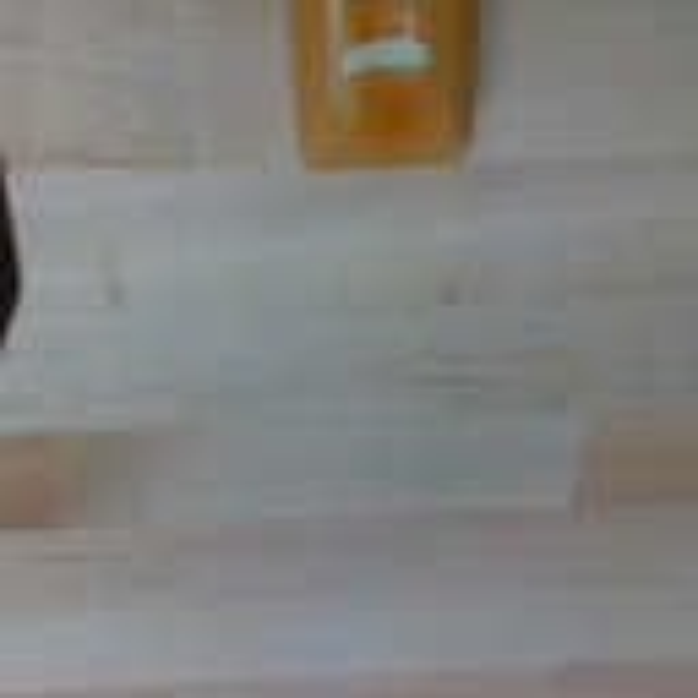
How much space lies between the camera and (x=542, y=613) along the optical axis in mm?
289

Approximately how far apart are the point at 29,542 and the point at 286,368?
0.12 meters

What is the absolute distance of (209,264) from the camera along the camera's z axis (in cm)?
21.2

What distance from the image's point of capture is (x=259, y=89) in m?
0.19

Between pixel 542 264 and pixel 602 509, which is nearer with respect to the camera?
pixel 542 264

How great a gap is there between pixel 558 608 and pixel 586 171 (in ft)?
0.49

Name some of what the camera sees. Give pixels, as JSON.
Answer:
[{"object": "toast", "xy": [389, 84]}]

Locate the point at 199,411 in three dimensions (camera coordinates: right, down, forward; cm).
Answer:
(-5.3, 1.7, 23.7)

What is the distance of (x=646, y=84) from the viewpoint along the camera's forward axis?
0.19 metres

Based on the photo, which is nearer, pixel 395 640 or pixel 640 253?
pixel 640 253

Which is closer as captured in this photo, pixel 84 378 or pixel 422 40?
pixel 422 40

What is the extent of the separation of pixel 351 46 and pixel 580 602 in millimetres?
207

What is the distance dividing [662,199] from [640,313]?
31mm

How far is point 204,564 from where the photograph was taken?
0.27m

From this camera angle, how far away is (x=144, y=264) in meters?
0.21

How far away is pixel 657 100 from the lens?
19.7 cm

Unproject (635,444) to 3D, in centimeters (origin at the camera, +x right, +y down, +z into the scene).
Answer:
(10.6, 2.7, 25.1)

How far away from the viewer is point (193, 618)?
28.1 cm
